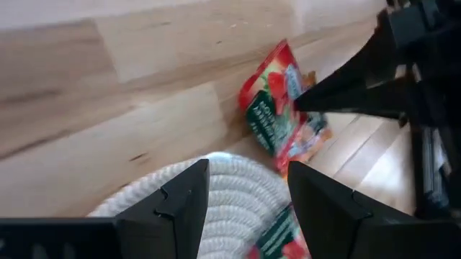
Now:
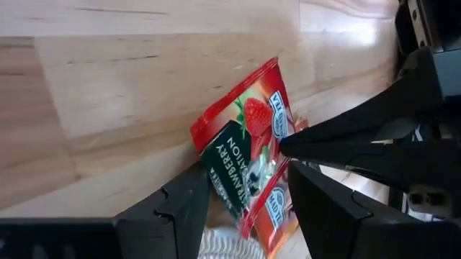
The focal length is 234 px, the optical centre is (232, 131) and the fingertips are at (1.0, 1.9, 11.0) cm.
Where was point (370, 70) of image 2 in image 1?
[365, 18]
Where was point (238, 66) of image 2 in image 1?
[233, 25]
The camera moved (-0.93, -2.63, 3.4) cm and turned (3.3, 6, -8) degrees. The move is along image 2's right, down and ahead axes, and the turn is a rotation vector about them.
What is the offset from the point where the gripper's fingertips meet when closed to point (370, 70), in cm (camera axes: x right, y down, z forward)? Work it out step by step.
Same point in image 1: (365, 18)
Lens distortion: small
Without the rotation = (365, 18) rotated by (-3.3, -6, 8) degrees = (344, 56)
Parallax in x = 344 − 370 = -26 px
Pixels from centre = 344 − 232 = 112 px
Depth = (focal length × move right − pixels from centre × move ahead) ÷ parallax = (234 × (-0.93) − 112 × 3.4) ÷ (-26) = (-217.62 − 380.8) ÷ (-26) = -598.42 ÷ (-26) = 23.0 cm
Right of the camera ≈ 13.8 cm
Down from the camera ≈ -6.1 cm
Offset = (right, down, depth) − fingertips = (13.8, -6.1, 23.0) − (1.0, 1.9, 11.0) = (12.8, -8.0, 12.0) cm
Between the fingers? no
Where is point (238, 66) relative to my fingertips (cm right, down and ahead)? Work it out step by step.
Same point in image 1: (233, 25)
Lens distortion: small
Without the rotation = (233, 25) rotated by (-3.3, -6, 8) degrees = (222, 40)
Parallax in y = 40 − 66 = -26 px
Pixels from centre = 40 − 131 = -91 px
Depth = (focal length × move down − pixels from centre × move ahead) ÷ parallax = (234 × (-2.63) − (-91) × 3.4) ÷ (-26) = (-615.42 − (-309.4)) ÷ (-26) = -306.02 ÷ (-26) = 11.8 cm
Right of the camera = (x − centre x) × depth ÷ focal length = (238 − 232) × 11.8 ÷ 234 = 0.3 cm
Down from the camera = (y − centre y) × depth ÷ focal length = (66 − 131) × 11.8 ÷ 234 = -3.3 cm
Offset = (right, down, depth) − fingertips = (0.3, -3.3, 11.8) − (1.0, 1.9, 11.0) = (-0.7, -5.2, 0.8) cm
Between the fingers? no
